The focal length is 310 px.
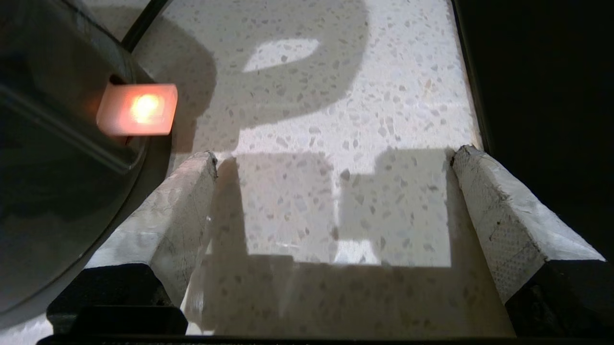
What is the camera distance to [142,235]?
0.085 m

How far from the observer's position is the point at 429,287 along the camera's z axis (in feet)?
0.382

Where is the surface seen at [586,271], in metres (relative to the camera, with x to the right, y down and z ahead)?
(0.065, 0.022, 0.072)

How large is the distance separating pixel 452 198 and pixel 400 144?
31mm

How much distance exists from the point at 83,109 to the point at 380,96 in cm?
11.8

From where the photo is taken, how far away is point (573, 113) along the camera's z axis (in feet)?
0.421

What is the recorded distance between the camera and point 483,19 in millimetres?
155

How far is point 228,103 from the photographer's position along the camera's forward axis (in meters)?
0.158

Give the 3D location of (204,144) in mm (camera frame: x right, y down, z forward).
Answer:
(-50, -15, 151)

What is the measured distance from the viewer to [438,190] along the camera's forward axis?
0.424 feet

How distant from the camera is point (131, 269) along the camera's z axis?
0.076 m

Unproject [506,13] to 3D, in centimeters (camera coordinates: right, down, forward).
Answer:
(9.9, -8.1, 15.4)

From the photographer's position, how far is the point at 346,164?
0.454ft

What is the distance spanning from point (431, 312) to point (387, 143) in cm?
7.1

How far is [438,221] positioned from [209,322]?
0.326ft

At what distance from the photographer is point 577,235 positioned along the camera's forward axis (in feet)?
0.265

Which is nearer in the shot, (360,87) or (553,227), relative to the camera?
(553,227)

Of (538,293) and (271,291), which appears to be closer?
(538,293)

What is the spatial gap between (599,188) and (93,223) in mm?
192
